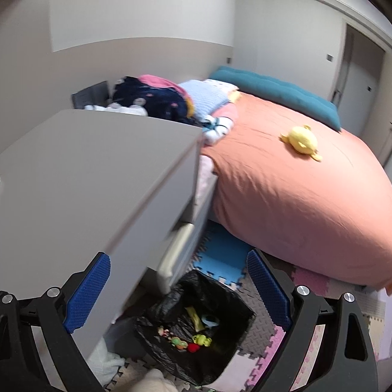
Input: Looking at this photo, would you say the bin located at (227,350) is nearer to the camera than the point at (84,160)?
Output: No.
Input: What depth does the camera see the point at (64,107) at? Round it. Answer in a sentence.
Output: Seen from the camera, the point at (64,107) lies at a depth of 18 inches.
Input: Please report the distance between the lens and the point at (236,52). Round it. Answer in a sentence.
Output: Relative to the camera, the point at (236,52) sits at a depth of 81 inches.
